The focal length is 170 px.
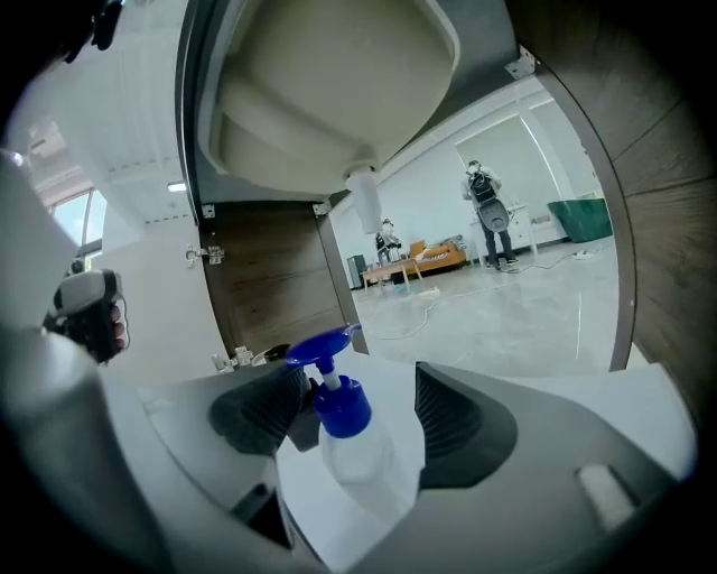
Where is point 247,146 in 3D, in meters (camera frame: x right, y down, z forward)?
(-0.175, -0.211, 0.193)

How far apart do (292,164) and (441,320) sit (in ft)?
3.877

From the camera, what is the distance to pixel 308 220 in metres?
0.595

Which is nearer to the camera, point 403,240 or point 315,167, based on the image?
point 315,167

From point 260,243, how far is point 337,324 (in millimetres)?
378

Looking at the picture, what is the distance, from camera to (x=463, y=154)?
2808 mm

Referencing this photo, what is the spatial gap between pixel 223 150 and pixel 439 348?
40.51 inches

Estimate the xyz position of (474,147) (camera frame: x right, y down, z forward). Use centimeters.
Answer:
(243.1, -282.8, 259.8)

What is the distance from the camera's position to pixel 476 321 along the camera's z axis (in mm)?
877

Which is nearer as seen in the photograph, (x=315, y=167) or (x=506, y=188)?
(x=315, y=167)

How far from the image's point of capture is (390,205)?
14.280 feet

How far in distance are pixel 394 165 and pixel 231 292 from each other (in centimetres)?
457.4

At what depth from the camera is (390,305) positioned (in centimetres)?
196.8

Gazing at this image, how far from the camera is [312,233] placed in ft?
1.954

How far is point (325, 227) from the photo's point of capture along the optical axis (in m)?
0.636

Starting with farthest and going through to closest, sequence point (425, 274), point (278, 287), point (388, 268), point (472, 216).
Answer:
point (425, 274) → point (472, 216) → point (388, 268) → point (278, 287)

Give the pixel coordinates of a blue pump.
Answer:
(342, 433)

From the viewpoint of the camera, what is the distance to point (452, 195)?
127.87 inches
